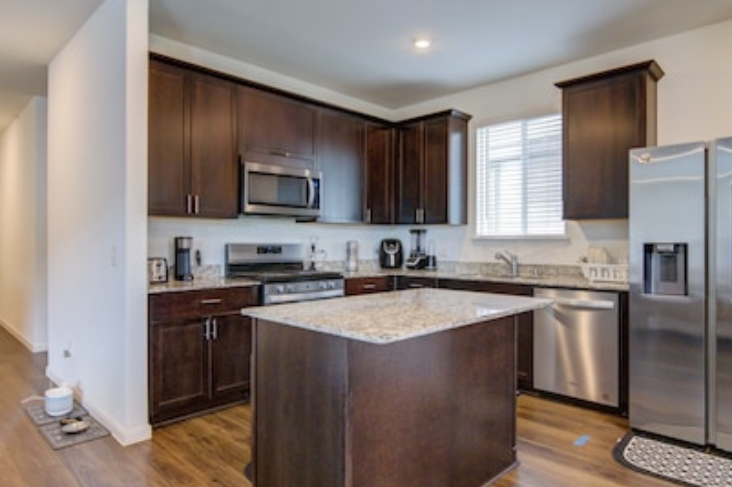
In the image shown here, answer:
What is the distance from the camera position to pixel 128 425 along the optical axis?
9.82 feet

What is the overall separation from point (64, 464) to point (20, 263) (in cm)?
421

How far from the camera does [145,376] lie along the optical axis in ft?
10.1

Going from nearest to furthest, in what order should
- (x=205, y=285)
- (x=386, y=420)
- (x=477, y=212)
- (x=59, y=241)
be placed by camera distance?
(x=386, y=420) < (x=205, y=285) < (x=59, y=241) < (x=477, y=212)

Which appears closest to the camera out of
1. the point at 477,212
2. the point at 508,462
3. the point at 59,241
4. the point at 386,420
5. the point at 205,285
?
the point at 386,420

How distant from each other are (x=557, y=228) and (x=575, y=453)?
2065 mm

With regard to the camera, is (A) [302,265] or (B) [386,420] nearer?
(B) [386,420]

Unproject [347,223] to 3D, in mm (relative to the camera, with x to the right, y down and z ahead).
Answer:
(-173, -205, 4895)

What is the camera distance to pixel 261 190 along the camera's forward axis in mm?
4026

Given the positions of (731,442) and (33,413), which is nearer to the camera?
(731,442)

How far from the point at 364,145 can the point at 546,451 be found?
130 inches

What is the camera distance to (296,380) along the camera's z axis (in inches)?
76.9

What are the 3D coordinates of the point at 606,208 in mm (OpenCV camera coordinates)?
(1869, -268, 3641)

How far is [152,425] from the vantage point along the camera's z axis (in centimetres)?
316

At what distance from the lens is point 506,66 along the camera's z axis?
4309 millimetres

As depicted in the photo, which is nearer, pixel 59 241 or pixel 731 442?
pixel 731 442

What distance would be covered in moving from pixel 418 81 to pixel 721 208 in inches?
116

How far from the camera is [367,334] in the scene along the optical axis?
158 centimetres

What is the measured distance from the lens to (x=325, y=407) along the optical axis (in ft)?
5.98

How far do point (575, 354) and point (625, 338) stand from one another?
37 centimetres

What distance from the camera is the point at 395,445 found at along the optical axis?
1.94 meters

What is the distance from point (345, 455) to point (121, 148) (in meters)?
2.34

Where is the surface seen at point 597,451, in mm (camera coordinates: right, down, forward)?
(1383, 1235, 2814)
